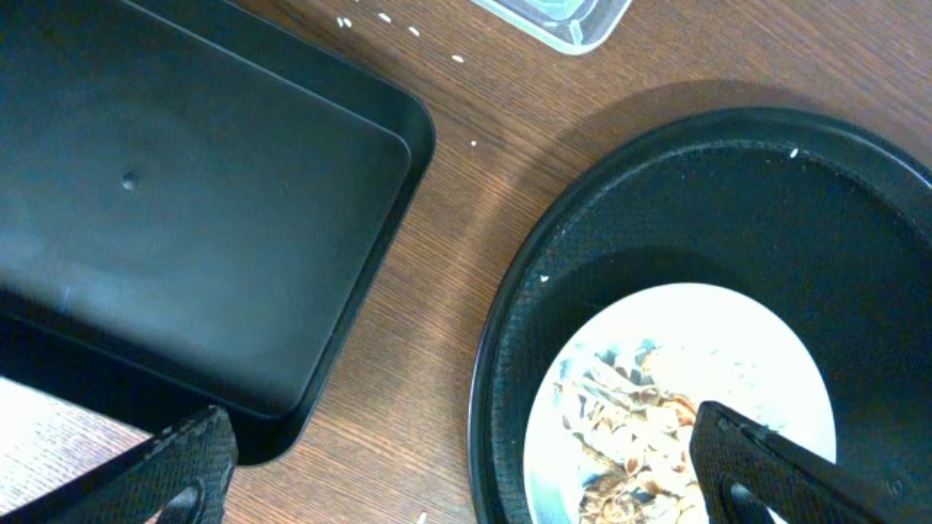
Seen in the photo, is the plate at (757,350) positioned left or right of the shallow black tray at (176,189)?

Right.

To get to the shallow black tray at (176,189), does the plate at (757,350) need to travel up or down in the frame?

Up.

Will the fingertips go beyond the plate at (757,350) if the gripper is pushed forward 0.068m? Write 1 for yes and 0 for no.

0

